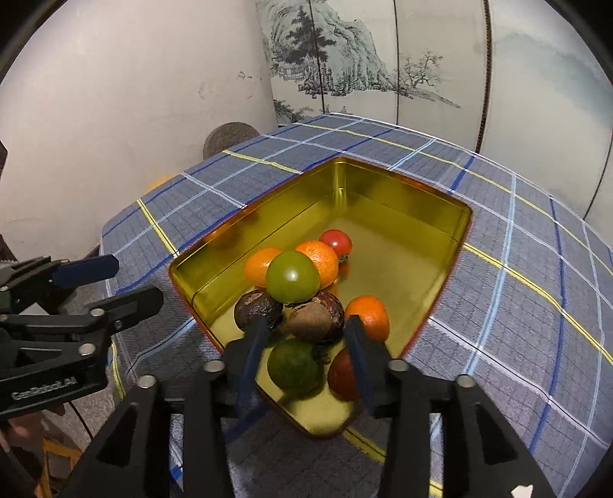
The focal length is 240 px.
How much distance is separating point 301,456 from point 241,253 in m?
0.191

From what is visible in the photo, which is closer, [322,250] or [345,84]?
[322,250]

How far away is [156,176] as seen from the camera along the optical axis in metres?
1.298

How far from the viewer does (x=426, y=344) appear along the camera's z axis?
0.157m

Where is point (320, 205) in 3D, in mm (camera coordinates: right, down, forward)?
(20, -67, 284)

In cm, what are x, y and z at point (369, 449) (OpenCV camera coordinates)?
(4.2, 12.4, 11.2)

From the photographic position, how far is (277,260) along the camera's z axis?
15.9 cm

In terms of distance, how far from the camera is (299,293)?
0.152m

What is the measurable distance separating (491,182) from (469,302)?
29.0cm

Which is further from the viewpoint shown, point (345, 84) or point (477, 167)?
point (345, 84)

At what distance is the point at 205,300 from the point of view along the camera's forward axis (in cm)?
20.6

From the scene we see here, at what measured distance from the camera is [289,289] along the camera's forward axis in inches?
5.97

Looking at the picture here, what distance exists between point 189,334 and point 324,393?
12.6cm

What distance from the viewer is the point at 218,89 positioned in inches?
48.91

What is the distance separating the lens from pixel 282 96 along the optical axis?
4.575ft

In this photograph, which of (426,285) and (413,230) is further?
(413,230)

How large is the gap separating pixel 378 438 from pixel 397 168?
36.2 cm

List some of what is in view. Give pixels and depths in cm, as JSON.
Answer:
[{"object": "red tomato", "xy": [336, 241], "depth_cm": 20.4}, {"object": "green tomato", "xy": [292, 276], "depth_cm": 15.1}]
